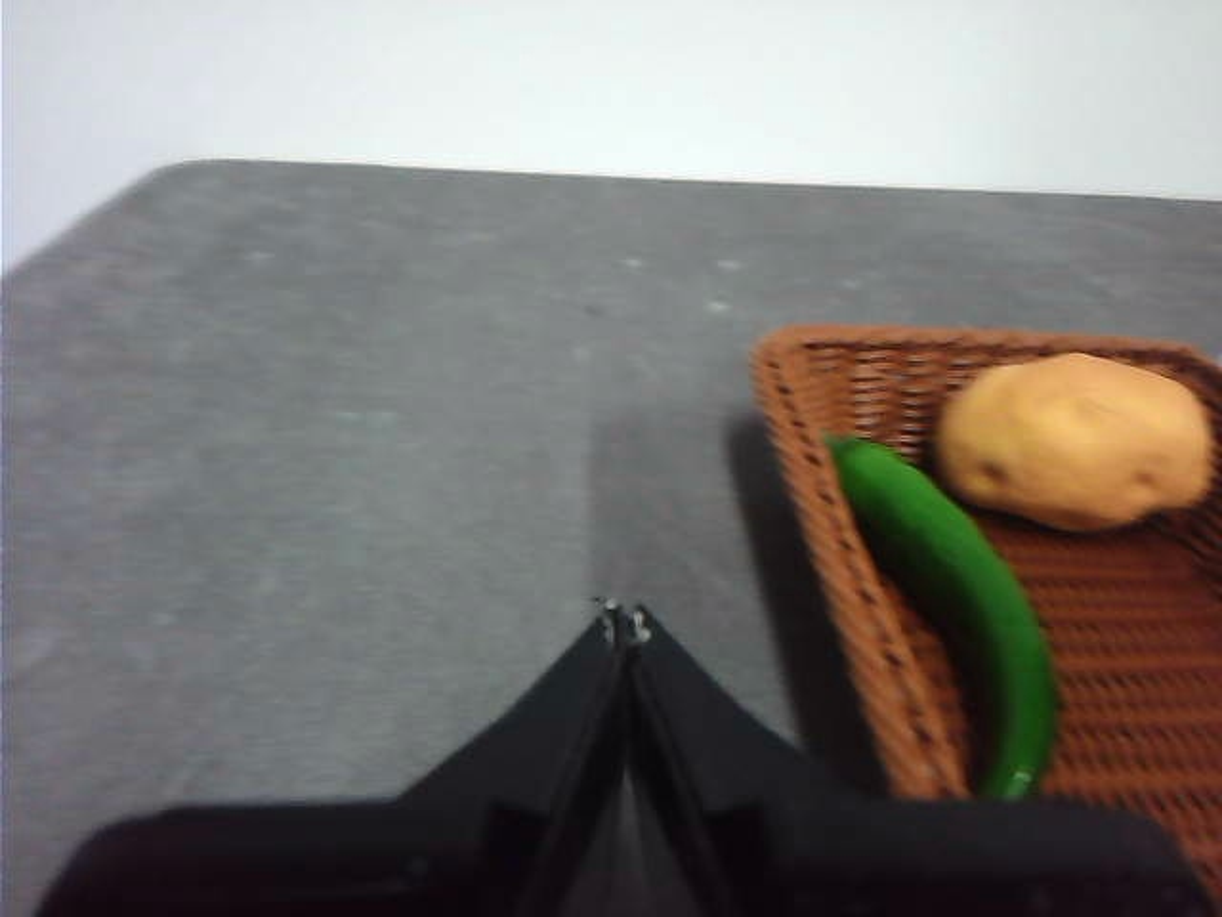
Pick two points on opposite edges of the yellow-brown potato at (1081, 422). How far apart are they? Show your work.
Physical size ~ 6.4 cm
Opposite edges: (1055, 527), (1098, 358)
Size in the image = sqrt((1098 - 1055)**2 + (527 - 358)**2) = 174 px
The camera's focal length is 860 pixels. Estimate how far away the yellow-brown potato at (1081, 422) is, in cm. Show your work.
Distance = focal length * physical size / size in the image = 860 * 6.4 / 174 = 31.6 cm
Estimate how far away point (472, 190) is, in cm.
68.7
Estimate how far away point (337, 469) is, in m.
0.36
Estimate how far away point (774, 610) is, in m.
0.31
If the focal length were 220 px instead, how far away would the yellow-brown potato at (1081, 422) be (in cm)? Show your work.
Distance = focal length * physical size / size in the image = 220 * 6.4 / 174 = 8.1 cm
